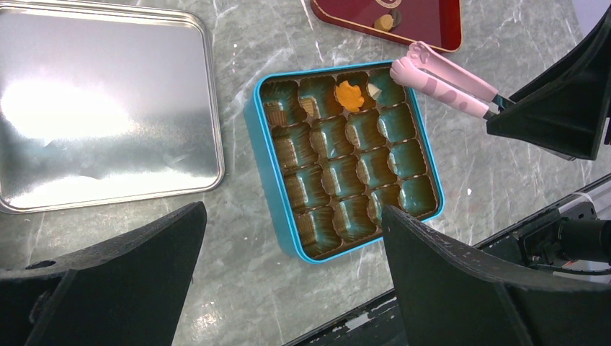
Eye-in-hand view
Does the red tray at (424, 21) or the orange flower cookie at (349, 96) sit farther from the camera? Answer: The farther one is the red tray.
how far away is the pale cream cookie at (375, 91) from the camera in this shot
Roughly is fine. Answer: Looks like 36 centimetres.
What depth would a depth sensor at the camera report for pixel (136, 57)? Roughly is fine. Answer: Maybe 30 centimetres.
